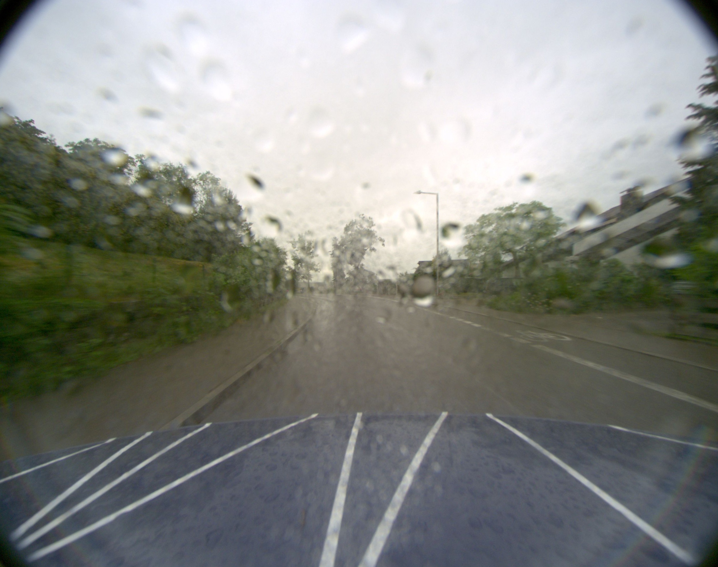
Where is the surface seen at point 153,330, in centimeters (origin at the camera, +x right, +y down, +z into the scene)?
(-473, 101, 577)

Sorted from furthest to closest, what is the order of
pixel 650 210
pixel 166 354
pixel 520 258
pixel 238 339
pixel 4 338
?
pixel 520 258
pixel 650 210
pixel 238 339
pixel 166 354
pixel 4 338

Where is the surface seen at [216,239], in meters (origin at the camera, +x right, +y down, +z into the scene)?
(-13.20, -4.27, 23.10)

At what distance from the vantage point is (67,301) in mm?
4595

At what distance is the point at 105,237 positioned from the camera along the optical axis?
42.9 feet

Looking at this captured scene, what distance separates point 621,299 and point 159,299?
48.8 feet

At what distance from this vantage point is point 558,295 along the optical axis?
9.44m

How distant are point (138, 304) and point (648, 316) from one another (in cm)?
1447

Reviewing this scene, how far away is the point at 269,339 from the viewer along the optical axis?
24.8 ft

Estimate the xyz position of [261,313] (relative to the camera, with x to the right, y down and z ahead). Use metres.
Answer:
(-4.92, 1.33, 12.52)

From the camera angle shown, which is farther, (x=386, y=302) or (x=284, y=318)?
(x=386, y=302)

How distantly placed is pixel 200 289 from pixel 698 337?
12.8 meters

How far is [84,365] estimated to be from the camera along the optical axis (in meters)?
4.11

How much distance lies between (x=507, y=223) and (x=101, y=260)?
23.0 m

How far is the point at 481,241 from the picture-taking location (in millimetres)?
18944

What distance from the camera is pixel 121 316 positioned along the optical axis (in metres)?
5.09

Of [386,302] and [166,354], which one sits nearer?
[166,354]

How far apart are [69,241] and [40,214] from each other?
4.96 feet

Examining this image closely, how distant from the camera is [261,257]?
14115mm

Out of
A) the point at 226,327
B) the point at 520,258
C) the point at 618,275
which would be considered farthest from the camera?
the point at 520,258

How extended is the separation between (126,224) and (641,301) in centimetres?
2417

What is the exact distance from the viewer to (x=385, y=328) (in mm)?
9037

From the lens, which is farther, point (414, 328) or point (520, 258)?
point (520, 258)
